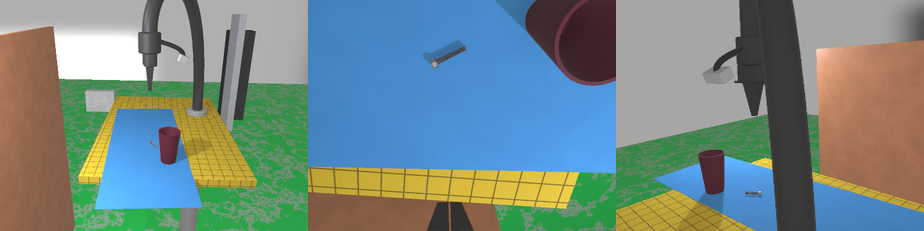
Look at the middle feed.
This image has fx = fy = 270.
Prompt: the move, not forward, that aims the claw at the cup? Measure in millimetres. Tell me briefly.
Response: Adjust 127 millimetres to the right and 43 millimetres up.

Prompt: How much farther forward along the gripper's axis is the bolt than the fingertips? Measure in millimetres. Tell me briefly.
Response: 188 millimetres from the fingertips.

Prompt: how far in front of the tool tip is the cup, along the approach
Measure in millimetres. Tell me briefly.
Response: Still 164 millimetres.

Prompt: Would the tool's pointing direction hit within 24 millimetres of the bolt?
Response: Yes.

